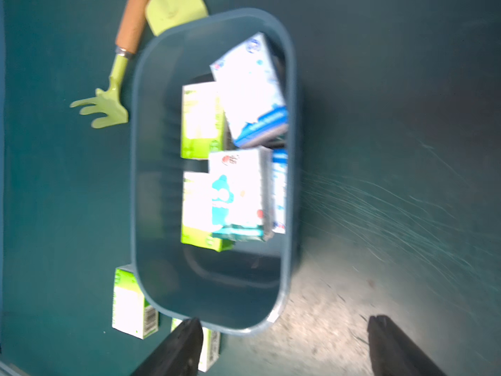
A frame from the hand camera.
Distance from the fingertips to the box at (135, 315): 272 mm.
